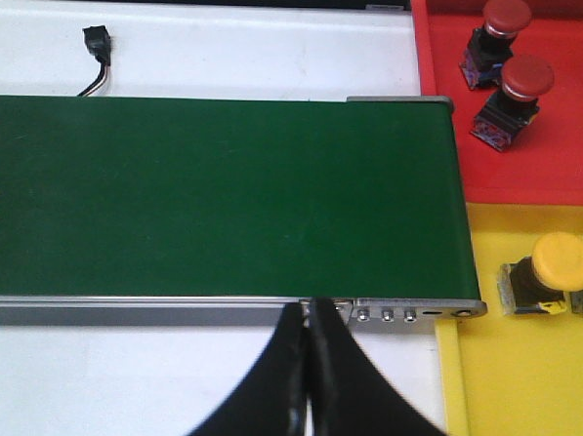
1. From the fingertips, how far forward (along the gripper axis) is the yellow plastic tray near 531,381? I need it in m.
about 0.173 m
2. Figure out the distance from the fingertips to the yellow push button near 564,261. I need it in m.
about 0.236 m
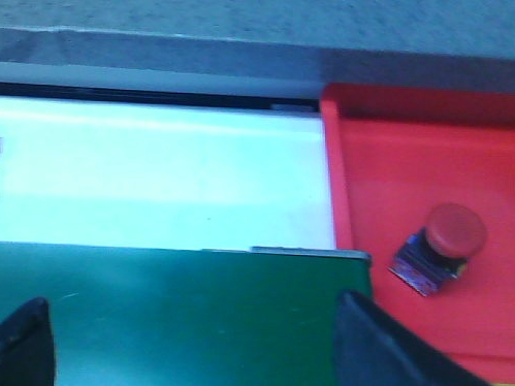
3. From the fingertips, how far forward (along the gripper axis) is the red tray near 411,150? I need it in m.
about 0.344 m
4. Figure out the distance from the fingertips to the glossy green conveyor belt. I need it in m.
about 0.195 m
